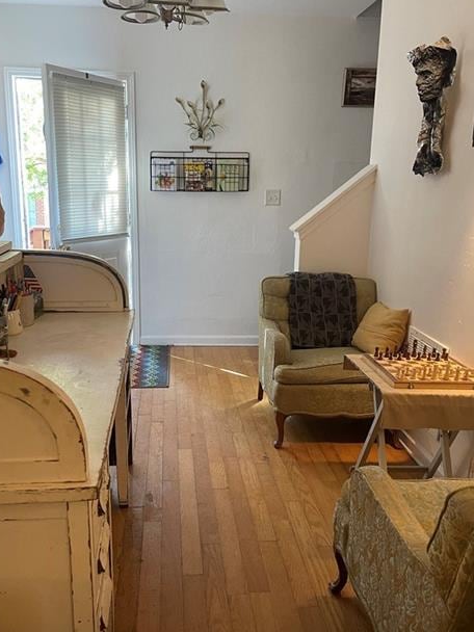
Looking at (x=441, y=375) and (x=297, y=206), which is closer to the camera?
(x=441, y=375)

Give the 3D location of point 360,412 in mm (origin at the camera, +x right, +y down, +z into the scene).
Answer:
(662, 518, 3205)

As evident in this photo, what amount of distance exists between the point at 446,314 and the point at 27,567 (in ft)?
7.25

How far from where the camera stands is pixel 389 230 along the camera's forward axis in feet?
11.9

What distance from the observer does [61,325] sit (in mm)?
2364

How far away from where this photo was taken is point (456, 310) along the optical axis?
2.73 m

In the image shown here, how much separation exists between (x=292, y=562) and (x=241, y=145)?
340 cm

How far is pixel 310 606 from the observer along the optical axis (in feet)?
6.71

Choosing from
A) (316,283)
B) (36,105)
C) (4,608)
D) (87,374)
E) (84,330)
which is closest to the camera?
(4,608)

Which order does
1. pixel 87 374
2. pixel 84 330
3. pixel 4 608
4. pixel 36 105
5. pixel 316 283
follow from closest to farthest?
pixel 4 608 → pixel 87 374 → pixel 84 330 → pixel 316 283 → pixel 36 105

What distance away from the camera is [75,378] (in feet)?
5.70

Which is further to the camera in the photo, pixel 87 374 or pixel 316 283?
pixel 316 283

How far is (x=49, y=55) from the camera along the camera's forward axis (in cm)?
450

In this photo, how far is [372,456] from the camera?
3.17m

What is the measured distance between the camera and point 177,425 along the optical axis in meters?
3.47

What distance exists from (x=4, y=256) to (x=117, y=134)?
8.49ft

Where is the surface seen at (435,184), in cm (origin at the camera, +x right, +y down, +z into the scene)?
(98, -65, 297)

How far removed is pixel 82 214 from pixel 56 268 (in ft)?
6.28

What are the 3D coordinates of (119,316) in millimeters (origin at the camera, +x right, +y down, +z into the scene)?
(-502, 3, 2518)

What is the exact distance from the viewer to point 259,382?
155 inches

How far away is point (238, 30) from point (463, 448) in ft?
11.6

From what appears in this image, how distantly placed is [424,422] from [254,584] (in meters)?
0.90

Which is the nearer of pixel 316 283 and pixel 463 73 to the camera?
pixel 463 73
